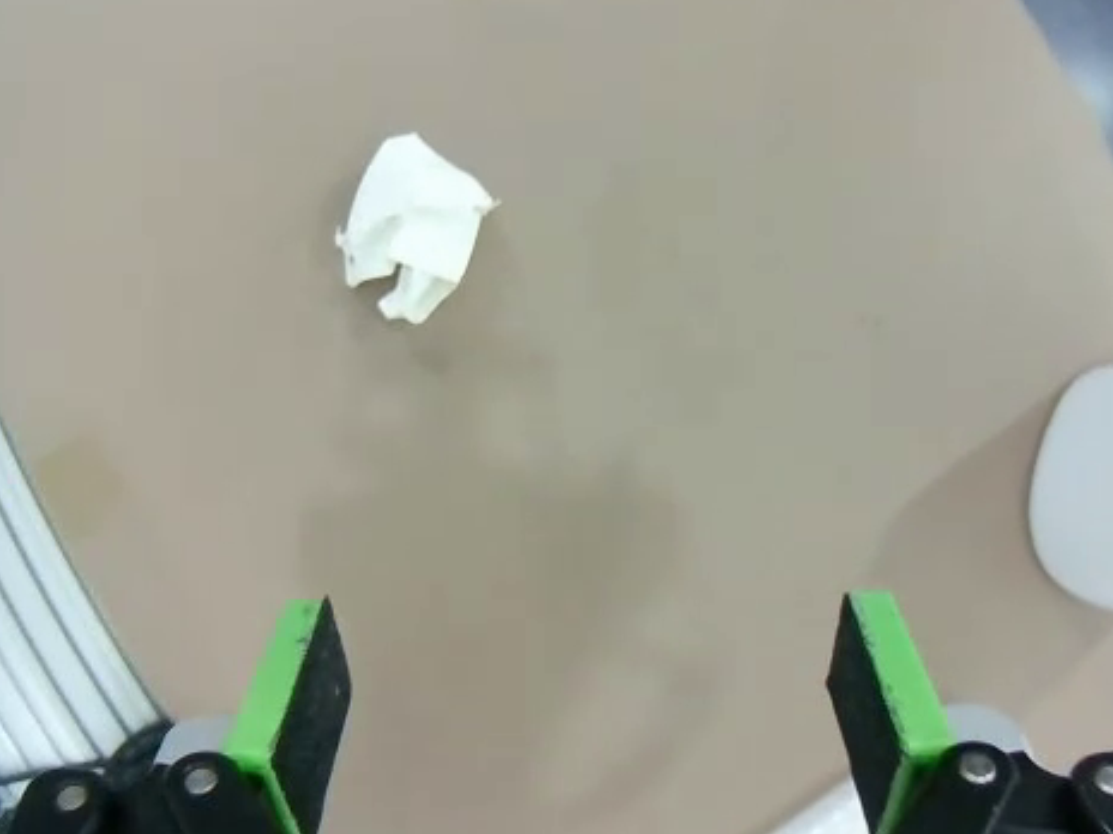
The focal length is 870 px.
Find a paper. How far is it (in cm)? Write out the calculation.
Pixel: (413, 224)
Opposite edges: (369, 279), (454, 169)
Span in pixels = sqrt((454 - 369)**2 + (279 - 169)**2) = 139 px
Actual span ~ 5.9 cm
Distance = focal length * actual span / span in pixels = 870 * 5.9 / 139 = 36.9 cm
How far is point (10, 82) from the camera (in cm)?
35.5
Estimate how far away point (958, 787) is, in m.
0.08
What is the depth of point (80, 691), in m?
0.47
